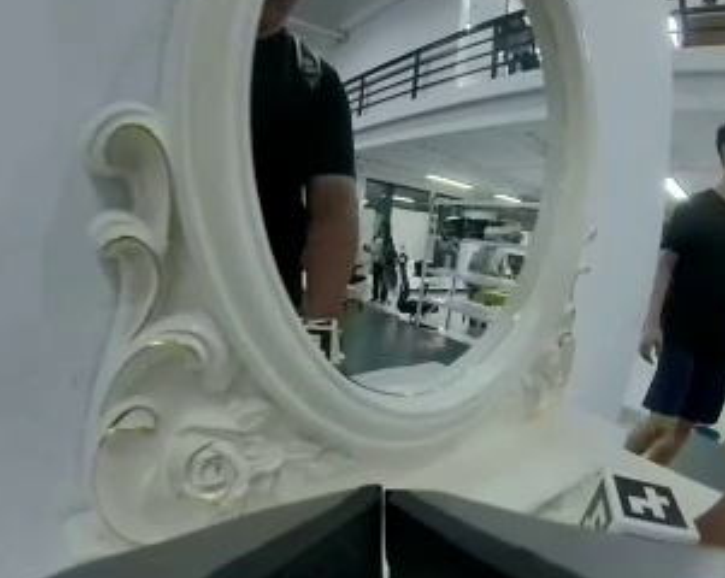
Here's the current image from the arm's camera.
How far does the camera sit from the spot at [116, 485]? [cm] Roughly 20.4cm.
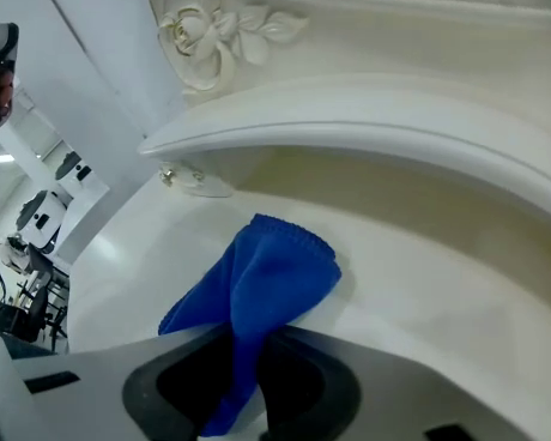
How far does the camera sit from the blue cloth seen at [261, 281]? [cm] Roughly 9.7cm.
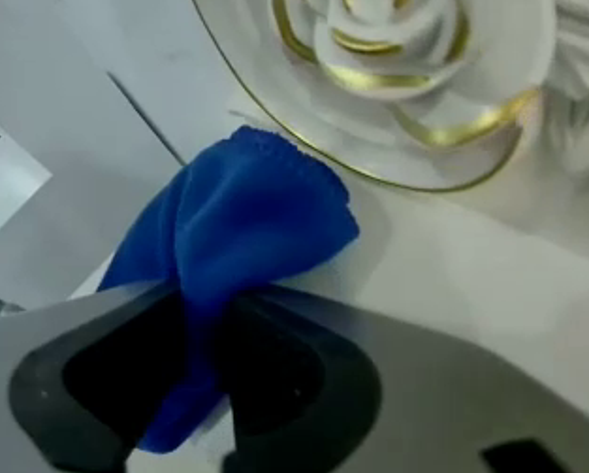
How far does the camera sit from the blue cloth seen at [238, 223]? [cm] Roughly 10.3cm.
